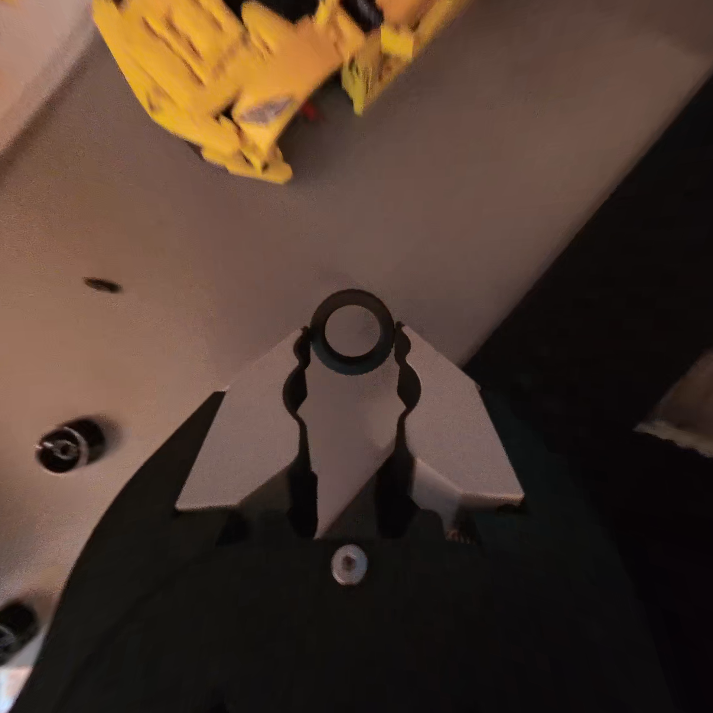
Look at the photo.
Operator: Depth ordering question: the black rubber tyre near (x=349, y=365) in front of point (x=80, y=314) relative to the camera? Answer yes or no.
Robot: Yes.
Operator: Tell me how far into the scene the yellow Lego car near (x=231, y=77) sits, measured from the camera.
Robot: About 5.6 inches.
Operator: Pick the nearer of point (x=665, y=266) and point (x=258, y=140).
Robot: Point (x=258, y=140).
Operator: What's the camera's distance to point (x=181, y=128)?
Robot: About 6.0 inches.
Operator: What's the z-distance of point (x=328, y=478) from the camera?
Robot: About 7.8 inches.
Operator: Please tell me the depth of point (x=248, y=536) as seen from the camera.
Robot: About 2.6 inches.
